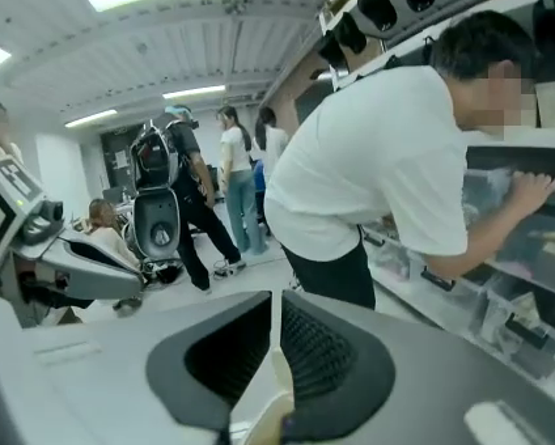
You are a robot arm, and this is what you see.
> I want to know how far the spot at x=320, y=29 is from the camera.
163.3 cm
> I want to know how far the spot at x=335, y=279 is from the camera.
57.5 cm
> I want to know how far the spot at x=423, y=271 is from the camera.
80.1 cm
